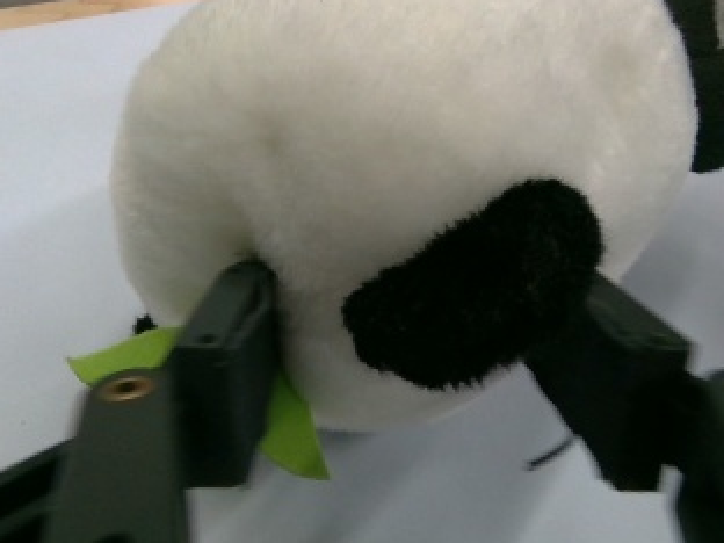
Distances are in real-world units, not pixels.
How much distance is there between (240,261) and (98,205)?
0.123 m

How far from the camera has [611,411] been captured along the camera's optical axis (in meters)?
0.071

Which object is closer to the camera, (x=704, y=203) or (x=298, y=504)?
(x=298, y=504)

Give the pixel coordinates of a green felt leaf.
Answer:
(291,430)

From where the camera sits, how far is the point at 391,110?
0.284ft

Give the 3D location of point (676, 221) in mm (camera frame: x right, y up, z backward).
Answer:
(173, 27, -275)

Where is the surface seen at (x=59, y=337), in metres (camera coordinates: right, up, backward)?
(-0.093, -0.020, -0.154)

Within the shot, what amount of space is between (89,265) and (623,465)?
16.9cm

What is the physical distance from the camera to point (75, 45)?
0.863ft

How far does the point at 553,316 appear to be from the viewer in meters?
0.076

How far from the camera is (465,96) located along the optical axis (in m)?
0.090

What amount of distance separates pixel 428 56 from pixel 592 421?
6.6 cm

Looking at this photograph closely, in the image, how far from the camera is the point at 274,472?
0.142 metres

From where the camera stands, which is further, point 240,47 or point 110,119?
point 110,119

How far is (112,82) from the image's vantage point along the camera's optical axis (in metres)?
0.247

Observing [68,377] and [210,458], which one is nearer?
[210,458]

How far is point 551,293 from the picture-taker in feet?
0.245
